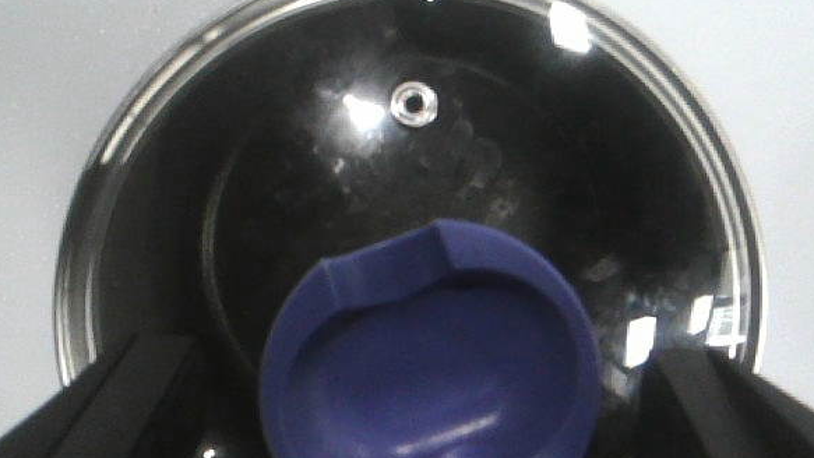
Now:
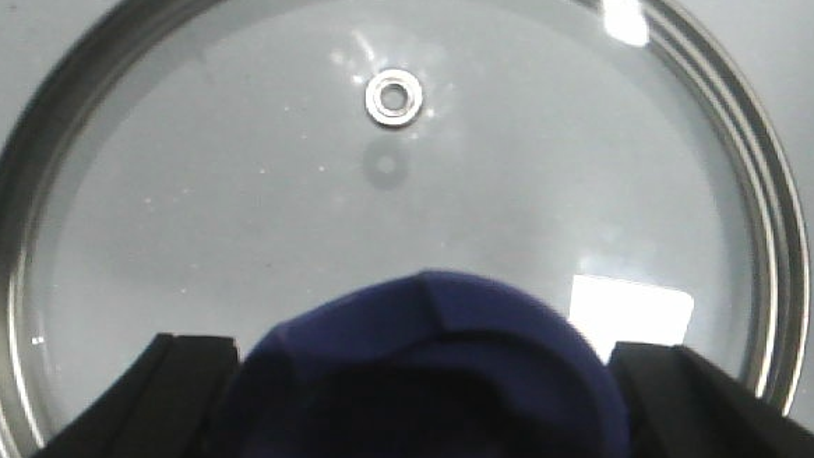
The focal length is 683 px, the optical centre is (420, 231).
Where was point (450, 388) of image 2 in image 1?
moved
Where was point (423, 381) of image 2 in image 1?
moved
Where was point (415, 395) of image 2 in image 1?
moved
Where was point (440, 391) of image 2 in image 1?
moved
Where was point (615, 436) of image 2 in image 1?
on the gripper
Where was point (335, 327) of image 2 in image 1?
on the gripper
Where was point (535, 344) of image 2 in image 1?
on the gripper
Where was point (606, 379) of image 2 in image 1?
on the gripper
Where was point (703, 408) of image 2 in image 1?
on the gripper
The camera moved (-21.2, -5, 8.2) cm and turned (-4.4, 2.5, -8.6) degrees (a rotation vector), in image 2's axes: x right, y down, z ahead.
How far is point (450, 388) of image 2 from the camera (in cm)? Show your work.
In image 1: it moved, so can't triangulate
Estimated depth ~ 8.4 cm
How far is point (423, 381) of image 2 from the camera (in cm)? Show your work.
In image 1: it moved, so can't triangulate
Estimated depth ~ 8.3 cm
